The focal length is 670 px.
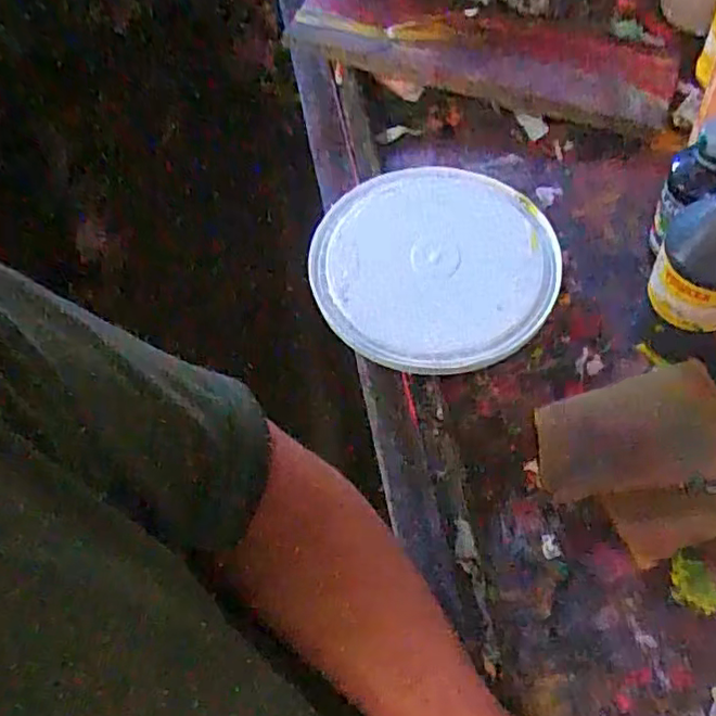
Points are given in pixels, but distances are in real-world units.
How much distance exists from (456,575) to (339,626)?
0.143 metres

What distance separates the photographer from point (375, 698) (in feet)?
1.088

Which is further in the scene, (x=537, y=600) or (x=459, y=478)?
(x=459, y=478)

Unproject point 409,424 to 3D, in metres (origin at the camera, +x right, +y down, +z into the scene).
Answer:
(0.041, 0.054, 0.523)

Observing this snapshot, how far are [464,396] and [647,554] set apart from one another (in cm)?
18.5

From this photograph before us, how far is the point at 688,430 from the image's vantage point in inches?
18.29

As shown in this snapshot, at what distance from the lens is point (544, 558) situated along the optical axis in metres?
0.456

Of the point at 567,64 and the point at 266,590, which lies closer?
the point at 266,590

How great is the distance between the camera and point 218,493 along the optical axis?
0.342 metres

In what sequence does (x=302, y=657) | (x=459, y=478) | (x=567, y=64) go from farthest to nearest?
(x=567, y=64) > (x=459, y=478) > (x=302, y=657)

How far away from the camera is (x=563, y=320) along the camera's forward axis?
55.6 centimetres

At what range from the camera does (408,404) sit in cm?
53.3

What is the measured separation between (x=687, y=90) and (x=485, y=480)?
45.7cm

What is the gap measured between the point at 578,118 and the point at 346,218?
10.46 inches

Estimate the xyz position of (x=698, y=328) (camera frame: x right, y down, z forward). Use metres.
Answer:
(0.248, -0.022, 0.467)

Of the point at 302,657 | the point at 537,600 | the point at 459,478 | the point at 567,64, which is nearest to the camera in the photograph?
the point at 302,657

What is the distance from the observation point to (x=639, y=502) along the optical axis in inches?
17.83

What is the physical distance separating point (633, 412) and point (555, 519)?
3.89 inches

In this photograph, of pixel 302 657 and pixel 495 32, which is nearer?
pixel 302 657

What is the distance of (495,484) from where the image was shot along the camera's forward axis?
488 mm

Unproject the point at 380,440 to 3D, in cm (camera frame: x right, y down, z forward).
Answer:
(1.8, 6.6, 51.9)

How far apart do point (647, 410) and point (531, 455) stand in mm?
92

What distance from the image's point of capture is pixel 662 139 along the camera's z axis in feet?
2.078
